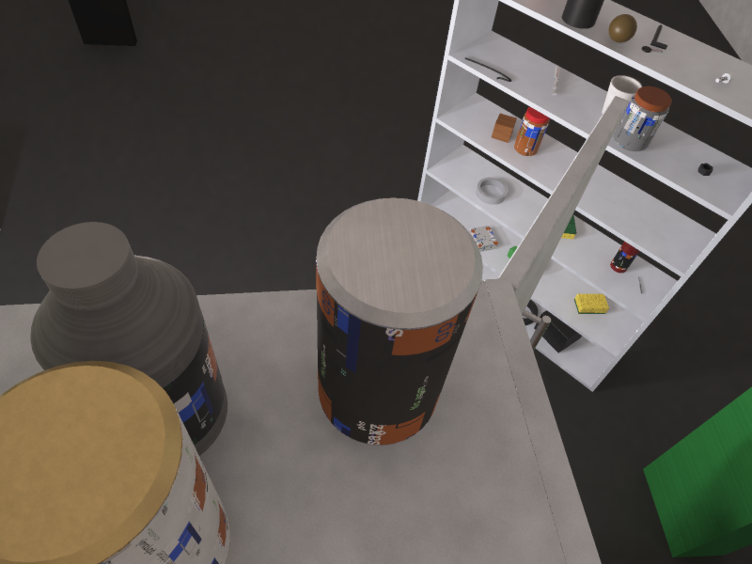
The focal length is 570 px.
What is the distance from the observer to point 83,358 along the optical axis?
20.8 cm

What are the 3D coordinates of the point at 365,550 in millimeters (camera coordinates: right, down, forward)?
(-5, 127, 271)

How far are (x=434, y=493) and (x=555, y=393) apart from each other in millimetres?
1655

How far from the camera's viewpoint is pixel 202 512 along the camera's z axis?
20.6 centimetres

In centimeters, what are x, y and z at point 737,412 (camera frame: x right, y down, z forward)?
(82.8, 29.8, 131.1)

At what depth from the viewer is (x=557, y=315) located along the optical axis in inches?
69.18

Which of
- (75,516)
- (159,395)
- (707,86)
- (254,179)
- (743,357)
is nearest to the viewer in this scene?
(75,516)

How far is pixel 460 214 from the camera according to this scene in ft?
6.50

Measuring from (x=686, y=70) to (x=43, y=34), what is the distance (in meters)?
2.91

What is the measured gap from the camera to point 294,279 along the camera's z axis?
79.77 inches

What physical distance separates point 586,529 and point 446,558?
72 mm

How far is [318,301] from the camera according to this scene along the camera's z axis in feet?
0.77

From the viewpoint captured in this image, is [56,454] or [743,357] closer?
[56,454]

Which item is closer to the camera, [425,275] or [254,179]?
[425,275]

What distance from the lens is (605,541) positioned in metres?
1.57

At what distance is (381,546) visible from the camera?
0.27 meters

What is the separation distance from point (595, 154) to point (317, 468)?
1.084 feet

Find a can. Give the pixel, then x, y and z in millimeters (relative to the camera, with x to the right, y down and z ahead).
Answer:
(390, 314), at (5, 12, 206)
